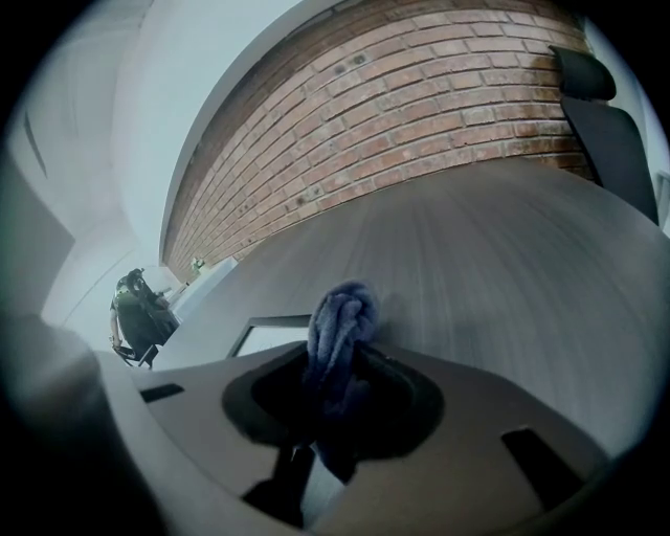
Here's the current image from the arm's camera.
- estimated depth of the blue cloth near x=340, y=315: 10.5cm
- range to the surface at x=426, y=205: 27.7cm
- the surface at x=193, y=213 or the surface at x=370, y=163 farther away: The surface at x=193, y=213
- more distant of the surface at x=244, y=291 / the surface at x=328, y=157: The surface at x=328, y=157
- the surface at x=417, y=324 camera depth: 11.9cm
- distance from camera to the surface at x=238, y=160: 62.3cm
- the blue cloth near x=340, y=315–the surface at x=238, y=160 distance: 88.5cm
